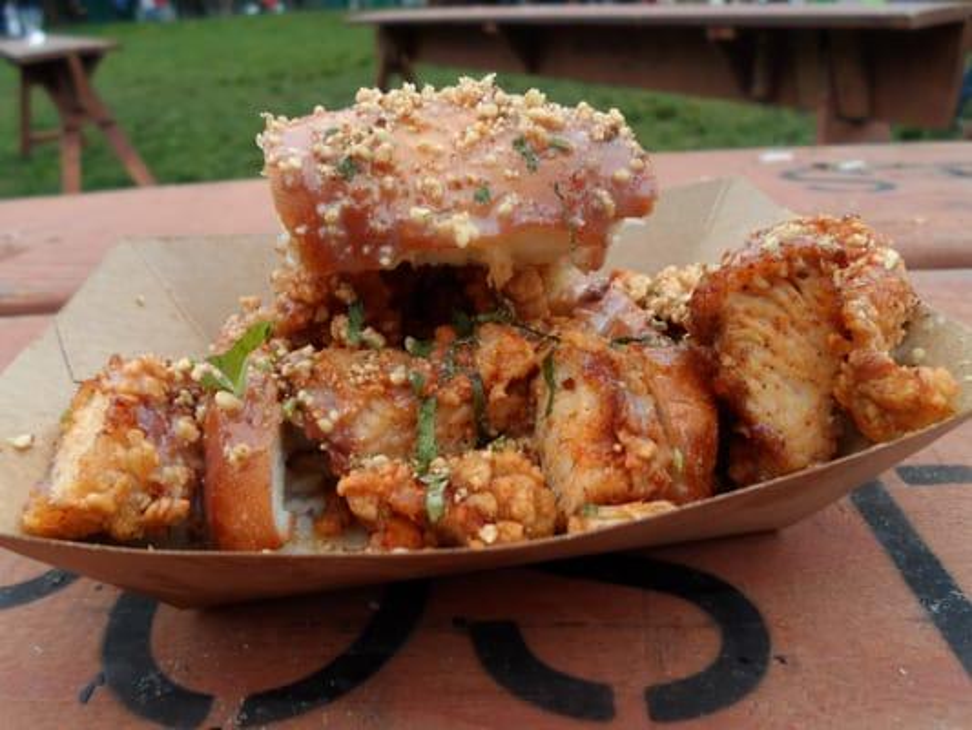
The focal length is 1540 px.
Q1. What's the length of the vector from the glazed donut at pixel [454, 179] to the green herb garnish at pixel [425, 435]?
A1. Going straight from the glazed donut at pixel [454, 179] to the green herb garnish at pixel [425, 435] covers 0.047 m.

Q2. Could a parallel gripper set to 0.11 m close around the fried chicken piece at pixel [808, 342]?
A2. yes

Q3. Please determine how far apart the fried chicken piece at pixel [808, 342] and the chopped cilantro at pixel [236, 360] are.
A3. distance from the fried chicken piece at pixel [808, 342] to the chopped cilantro at pixel [236, 360] is roughly 0.106 m

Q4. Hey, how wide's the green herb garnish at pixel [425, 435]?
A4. The green herb garnish at pixel [425, 435] is approximately 0.003 m in width.

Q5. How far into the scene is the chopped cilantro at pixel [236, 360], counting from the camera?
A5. Measured from the camera, the chopped cilantro at pixel [236, 360] is 0.288 m away.

